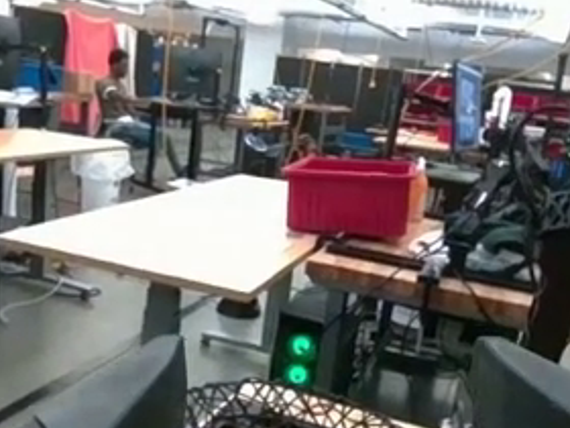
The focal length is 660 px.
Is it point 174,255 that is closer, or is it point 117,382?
point 117,382

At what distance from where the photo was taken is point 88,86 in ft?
16.883

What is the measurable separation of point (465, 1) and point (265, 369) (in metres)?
3.466

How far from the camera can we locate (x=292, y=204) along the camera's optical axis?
2331mm

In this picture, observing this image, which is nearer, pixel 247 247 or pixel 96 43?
pixel 247 247

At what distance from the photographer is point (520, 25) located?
518.6cm

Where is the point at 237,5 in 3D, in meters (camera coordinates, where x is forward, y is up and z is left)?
(5.571, 1.722, 0.400)

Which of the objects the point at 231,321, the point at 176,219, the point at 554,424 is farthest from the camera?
the point at 231,321

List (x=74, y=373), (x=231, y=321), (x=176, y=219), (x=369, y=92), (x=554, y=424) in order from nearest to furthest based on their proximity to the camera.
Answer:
(x=554, y=424) → (x=176, y=219) → (x=74, y=373) → (x=231, y=321) → (x=369, y=92)

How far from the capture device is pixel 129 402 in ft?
0.251

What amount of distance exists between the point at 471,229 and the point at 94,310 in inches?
100.12

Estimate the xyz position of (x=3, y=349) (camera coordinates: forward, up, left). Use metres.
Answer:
(3.144, -0.659, 1.373)

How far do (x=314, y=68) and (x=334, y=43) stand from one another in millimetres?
379

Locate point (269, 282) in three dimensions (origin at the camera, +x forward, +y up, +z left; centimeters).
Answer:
(175.8, -18.4, 4.2)

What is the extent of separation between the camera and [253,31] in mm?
5615

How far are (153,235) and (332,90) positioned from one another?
346.3cm

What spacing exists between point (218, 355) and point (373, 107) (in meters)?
2.639

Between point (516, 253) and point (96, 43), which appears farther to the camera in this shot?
point (96, 43)

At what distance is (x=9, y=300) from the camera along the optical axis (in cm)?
381.2

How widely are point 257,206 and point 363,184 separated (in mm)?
650

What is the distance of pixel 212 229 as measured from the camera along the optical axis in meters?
2.270

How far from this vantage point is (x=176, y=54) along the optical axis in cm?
548.8

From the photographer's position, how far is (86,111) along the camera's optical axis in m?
5.151
